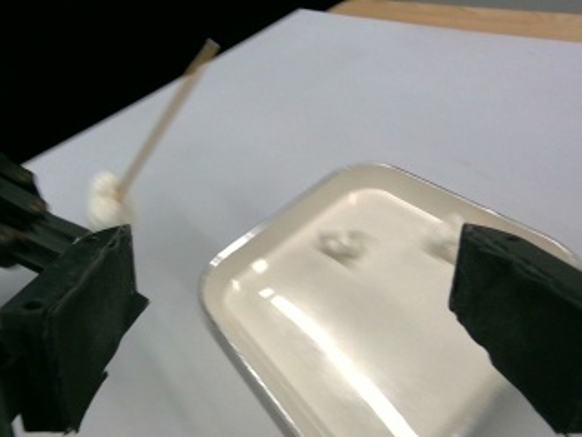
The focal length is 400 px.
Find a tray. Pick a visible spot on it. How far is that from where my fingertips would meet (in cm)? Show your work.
Where the fingertips would meet: at (288, 241), depth ~ 11.2 cm
Tray: at (353, 350), depth ~ 19.5 cm
Forward = object depth - fingertip depth = 19.5 - 11.2 = 8.3 cm
Right of the fingertips ~ 3.9 cm
Down from the fingertips ~ 5.9 cm
Total distance = sqrt(forward**2 + right**2 + down**2) = sqrt(8.3**2 + 3.9**2 + 5.9**2) = 10.9 cm
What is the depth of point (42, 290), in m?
0.068
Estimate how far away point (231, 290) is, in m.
0.244
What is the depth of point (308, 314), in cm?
21.7
